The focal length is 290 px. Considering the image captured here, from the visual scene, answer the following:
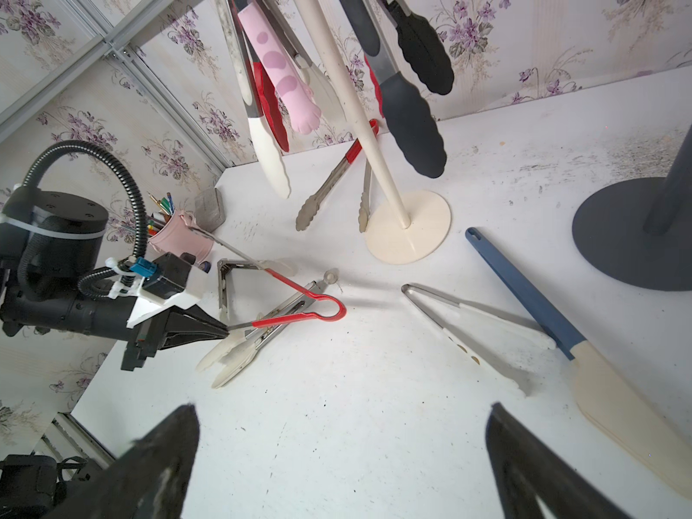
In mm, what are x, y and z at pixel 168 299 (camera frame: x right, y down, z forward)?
(-175, 37, 281)

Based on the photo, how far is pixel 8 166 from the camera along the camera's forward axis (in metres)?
0.56

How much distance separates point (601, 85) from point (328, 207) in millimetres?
500

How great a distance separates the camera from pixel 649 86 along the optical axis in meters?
0.43

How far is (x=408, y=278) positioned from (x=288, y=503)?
30.0cm

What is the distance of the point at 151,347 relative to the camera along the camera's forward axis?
304mm

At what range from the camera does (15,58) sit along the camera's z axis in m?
0.56

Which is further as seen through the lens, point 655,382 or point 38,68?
point 38,68

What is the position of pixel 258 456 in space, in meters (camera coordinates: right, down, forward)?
(-0.117, 0.242, 0.382)

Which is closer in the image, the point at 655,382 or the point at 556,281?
the point at 655,382

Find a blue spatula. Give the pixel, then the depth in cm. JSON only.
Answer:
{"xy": [533, 299], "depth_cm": 31.6}

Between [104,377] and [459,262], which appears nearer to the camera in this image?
[459,262]

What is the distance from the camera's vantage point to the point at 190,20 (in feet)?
2.04

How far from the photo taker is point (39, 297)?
0.26 metres

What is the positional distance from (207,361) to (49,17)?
777mm

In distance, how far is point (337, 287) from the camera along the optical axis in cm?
47.2

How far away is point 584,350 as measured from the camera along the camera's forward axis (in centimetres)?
26.7

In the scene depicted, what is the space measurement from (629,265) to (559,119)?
25.6 centimetres
